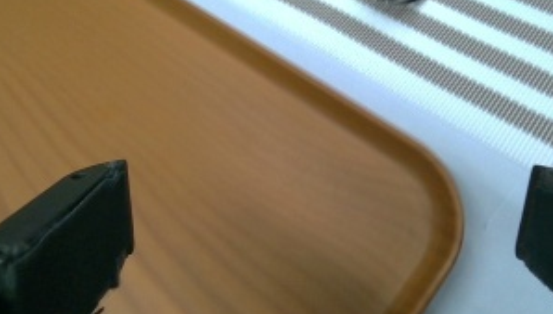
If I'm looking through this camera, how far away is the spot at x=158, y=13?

about 20.8 cm

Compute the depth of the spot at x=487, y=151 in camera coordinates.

about 16.1 cm

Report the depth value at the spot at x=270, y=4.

about 21.0 cm

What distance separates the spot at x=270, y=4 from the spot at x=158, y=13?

about 5.8 cm

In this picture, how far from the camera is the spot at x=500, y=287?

about 13.7 cm

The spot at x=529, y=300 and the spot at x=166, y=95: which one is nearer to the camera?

the spot at x=529, y=300

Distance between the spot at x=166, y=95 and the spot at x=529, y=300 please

about 16.4 cm

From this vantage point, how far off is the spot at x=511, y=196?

about 15.2 cm

